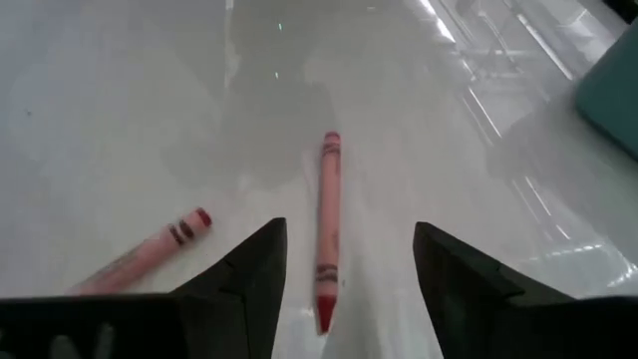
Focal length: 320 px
Give the horizontal offset in the image from the fingertips to the teal bin at pixel <608, 88>. Measure in cm. Round it. Number only. Positive means right.
18
Is the teal bin at pixel <608, 88> still farther away than 30 cm along the line the tool tip is pointing? Yes or no?
No.
Where does the teal bin at pixel <608, 88> lie vertically with respect to the gripper's line of approach, according to the wrist camera in cm? Round it. Number only. Count down as positive.
-4
